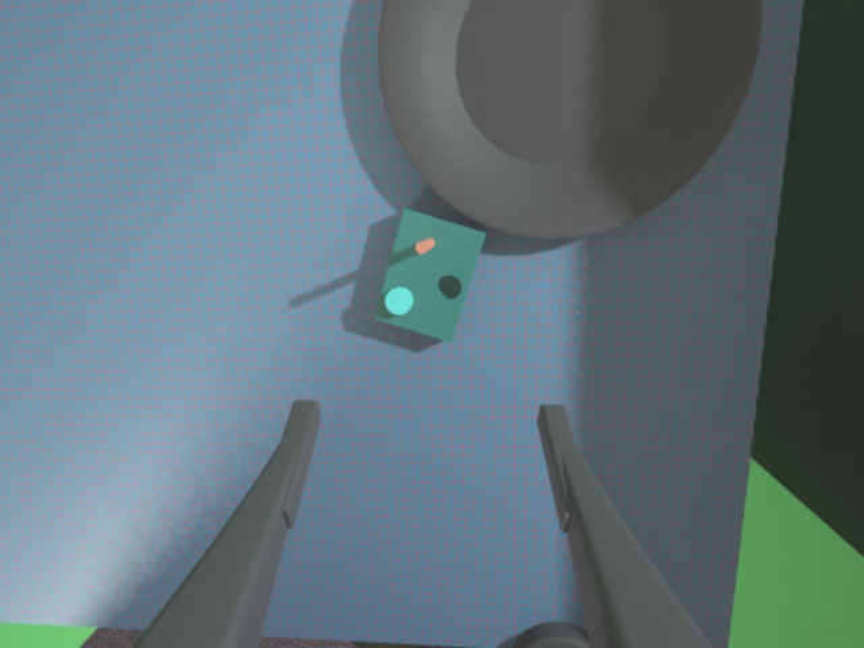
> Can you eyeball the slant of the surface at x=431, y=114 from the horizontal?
20 degrees
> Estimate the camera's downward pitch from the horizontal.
76 degrees
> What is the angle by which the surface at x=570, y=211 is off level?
20 degrees
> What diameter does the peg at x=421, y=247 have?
8 millimeters
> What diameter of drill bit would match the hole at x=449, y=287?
19 millimeters
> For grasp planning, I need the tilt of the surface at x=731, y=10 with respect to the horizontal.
20 degrees
